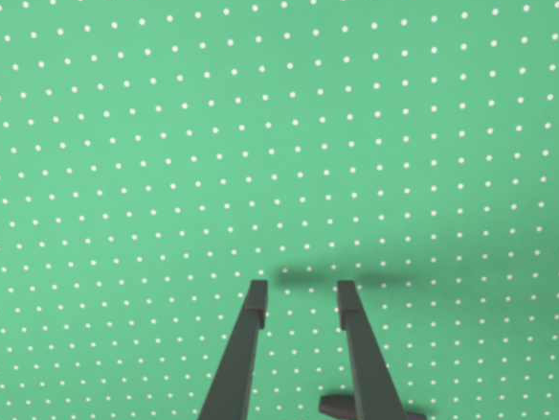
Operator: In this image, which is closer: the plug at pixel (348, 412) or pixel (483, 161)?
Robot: pixel (483, 161)
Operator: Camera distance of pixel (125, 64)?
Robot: 142 millimeters
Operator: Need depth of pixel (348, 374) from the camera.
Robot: 174 millimeters
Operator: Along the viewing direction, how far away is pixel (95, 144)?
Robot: 150 millimeters
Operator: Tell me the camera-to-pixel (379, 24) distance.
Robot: 134 millimeters
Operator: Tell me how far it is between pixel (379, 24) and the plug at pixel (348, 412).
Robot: 128 millimeters
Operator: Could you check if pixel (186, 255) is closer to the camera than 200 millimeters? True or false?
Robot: true
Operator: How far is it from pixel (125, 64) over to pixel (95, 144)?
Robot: 27 millimeters
